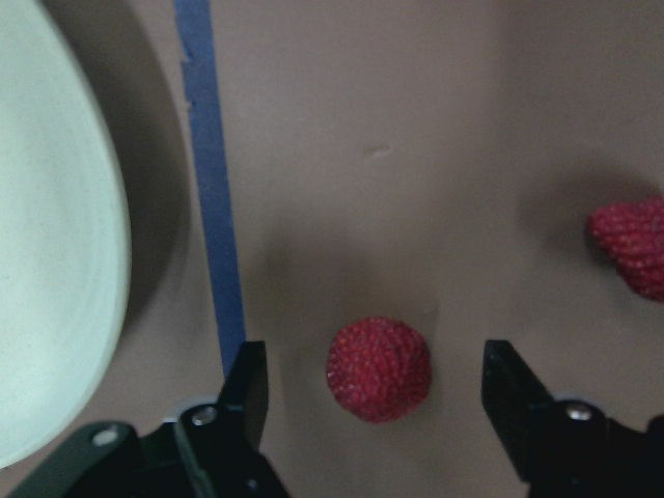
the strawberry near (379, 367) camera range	5.7 inches
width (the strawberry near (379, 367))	1.3 inches
